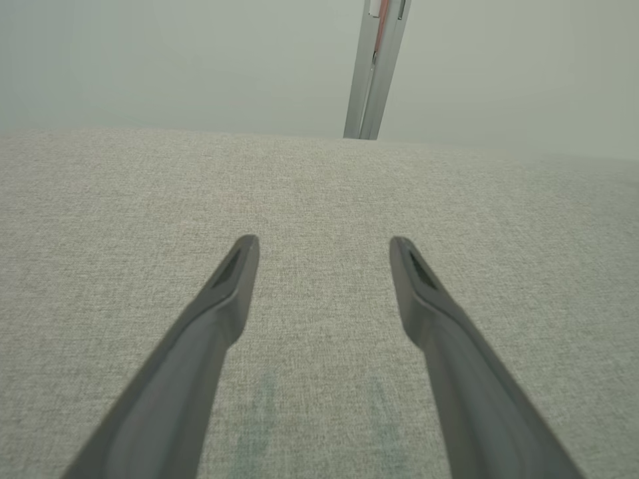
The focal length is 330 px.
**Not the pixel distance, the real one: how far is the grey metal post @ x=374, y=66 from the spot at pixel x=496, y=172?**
around 0.375 metres

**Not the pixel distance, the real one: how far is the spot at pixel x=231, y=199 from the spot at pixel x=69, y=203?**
around 0.111 metres

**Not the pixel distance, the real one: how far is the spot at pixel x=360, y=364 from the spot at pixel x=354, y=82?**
around 0.581 metres

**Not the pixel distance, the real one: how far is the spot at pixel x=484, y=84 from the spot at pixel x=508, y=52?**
around 0.065 metres

